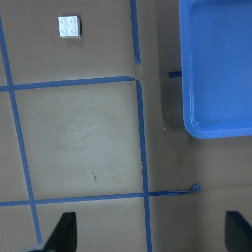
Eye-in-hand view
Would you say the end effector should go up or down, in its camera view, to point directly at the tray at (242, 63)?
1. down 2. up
2.

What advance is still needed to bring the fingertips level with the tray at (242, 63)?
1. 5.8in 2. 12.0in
2.

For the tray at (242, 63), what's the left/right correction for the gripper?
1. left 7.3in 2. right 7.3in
2.

